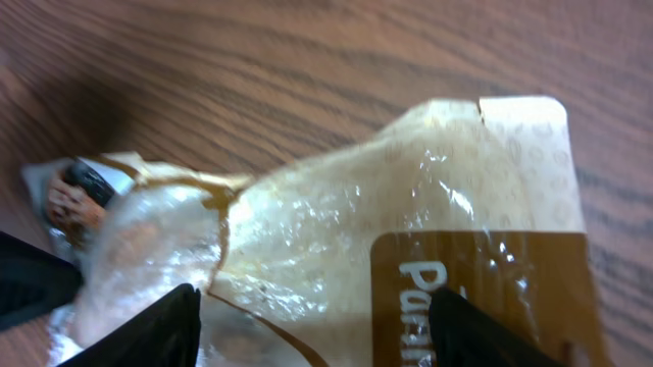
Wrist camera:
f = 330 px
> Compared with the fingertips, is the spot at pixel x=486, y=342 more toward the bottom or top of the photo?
The spot at pixel x=486, y=342 is nearer the bottom of the photo than the fingertips.
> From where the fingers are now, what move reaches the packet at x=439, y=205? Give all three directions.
I can touch the packet at x=439, y=205 with my fingertips by moving 39 mm to the right, 18 mm up and 26 mm forward.
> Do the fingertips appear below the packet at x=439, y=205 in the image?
Yes.
